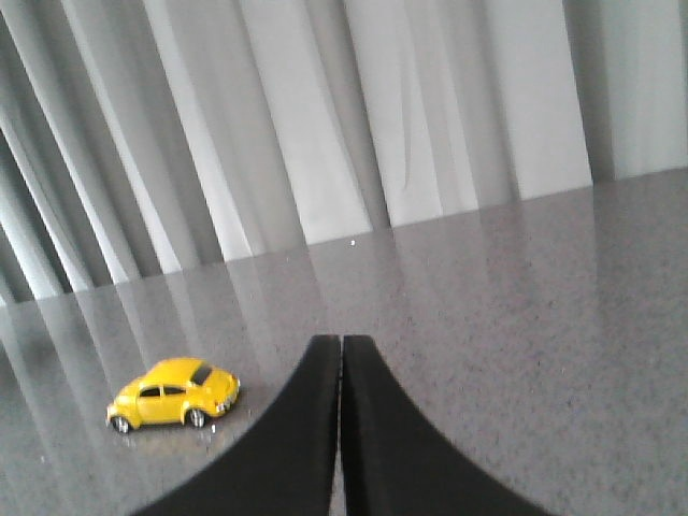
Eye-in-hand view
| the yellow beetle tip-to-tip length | 9.8 centimetres |
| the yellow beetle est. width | 5.0 centimetres |
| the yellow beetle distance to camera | 40.5 centimetres |
